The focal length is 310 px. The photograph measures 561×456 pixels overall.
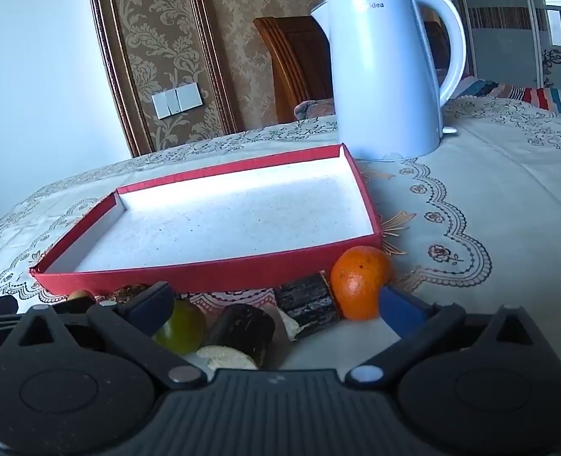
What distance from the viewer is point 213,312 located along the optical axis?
21.1 centimetres

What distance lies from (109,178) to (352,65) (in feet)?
1.76

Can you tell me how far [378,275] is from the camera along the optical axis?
0.521ft

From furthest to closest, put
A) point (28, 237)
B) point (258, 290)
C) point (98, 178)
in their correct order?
point (98, 178) → point (28, 237) → point (258, 290)

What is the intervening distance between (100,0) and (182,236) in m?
0.98

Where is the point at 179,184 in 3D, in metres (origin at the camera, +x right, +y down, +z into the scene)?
(-0.129, -0.055, 0.384)

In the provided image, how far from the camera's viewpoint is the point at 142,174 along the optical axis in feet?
1.80

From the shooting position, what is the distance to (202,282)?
218mm

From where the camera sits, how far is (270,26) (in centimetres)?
109.8

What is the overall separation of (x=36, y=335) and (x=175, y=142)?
108.0cm

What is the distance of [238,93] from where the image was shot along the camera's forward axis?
3.868 ft

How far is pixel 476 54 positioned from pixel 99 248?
12.583ft

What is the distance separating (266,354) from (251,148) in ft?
1.41

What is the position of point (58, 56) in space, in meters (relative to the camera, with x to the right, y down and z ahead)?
(-0.751, -0.564, 0.730)

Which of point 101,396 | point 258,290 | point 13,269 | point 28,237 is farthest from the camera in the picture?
point 28,237

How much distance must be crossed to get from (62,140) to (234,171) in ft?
2.91

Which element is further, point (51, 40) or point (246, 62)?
point (246, 62)

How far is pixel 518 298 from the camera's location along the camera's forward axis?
150 millimetres

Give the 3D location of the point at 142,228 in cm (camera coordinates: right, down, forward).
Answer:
(-16.4, 0.2, 34.6)

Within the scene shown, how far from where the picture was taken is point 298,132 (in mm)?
579

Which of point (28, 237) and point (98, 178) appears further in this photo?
point (98, 178)

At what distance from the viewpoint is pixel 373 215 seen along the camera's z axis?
0.699 ft

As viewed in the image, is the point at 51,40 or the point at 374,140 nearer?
the point at 374,140
